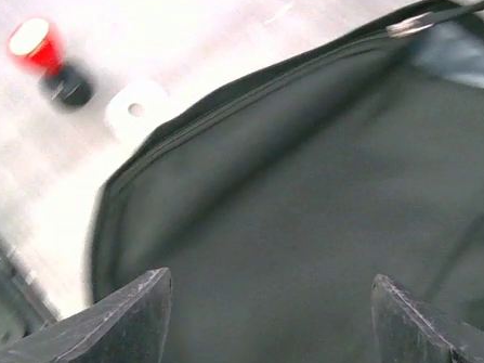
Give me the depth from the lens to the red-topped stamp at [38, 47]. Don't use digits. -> Thirty-six centimetres.
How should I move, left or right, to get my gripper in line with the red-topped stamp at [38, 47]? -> Left.
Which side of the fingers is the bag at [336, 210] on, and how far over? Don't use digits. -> Right four centimetres.
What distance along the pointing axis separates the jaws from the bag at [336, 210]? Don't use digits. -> Twelve centimetres.
